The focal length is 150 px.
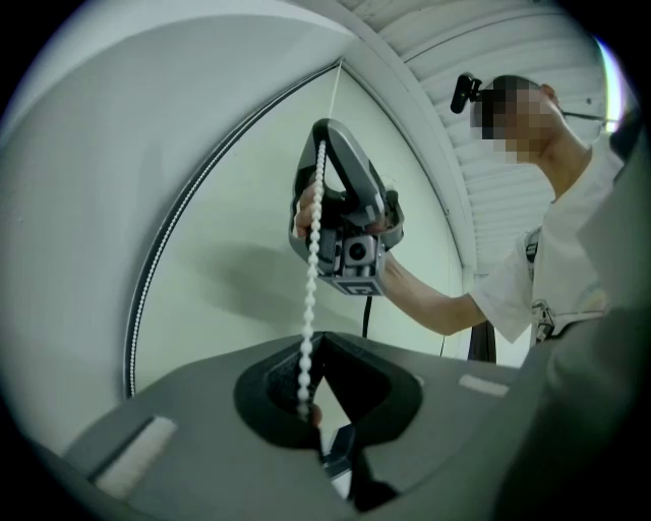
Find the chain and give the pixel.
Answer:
(310, 298)

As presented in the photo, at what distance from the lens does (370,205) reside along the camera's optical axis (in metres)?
0.153

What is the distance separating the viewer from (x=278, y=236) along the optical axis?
0.798 feet

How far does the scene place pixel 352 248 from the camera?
0.157 metres

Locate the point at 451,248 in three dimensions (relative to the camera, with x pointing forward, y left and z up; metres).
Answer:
(1.395, -1.380, 0.105)

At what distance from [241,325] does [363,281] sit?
6.93 inches

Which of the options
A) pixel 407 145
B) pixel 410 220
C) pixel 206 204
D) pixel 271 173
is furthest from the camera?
pixel 407 145

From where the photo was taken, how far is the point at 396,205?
0.554ft

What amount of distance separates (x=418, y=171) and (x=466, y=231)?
1356mm

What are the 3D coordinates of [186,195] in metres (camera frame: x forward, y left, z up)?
(0.167, 0.198, 0.090)

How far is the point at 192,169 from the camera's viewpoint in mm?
172

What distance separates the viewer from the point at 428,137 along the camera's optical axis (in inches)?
31.15

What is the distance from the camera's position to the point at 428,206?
91.5 cm

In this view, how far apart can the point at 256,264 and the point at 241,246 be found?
1.33 inches

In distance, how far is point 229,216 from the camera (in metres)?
0.200

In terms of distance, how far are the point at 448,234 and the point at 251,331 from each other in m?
1.834

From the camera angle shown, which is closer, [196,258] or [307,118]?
[196,258]

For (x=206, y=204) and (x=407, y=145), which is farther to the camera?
(x=407, y=145)
